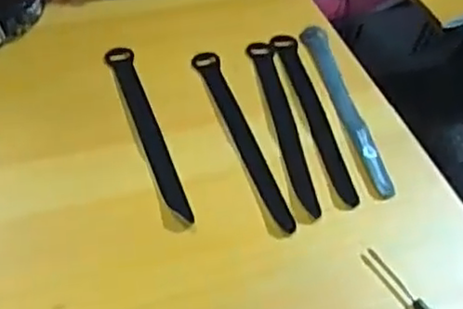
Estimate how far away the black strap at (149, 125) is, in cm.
54.2
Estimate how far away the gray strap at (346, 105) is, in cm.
58.7
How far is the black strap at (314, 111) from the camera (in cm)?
57.7
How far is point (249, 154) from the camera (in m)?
0.547
